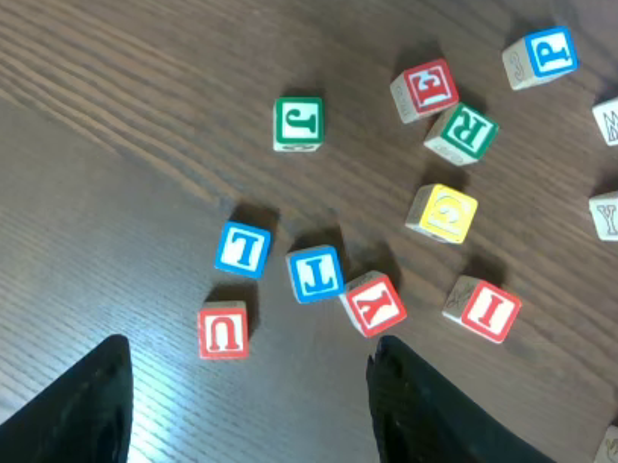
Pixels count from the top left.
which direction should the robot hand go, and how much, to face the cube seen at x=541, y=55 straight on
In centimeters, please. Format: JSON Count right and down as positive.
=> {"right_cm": 19.3, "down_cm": -1.1}
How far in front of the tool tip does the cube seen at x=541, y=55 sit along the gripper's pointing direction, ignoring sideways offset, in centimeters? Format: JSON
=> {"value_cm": 25.6}
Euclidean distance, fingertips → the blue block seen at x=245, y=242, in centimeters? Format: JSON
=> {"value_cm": 21.5}
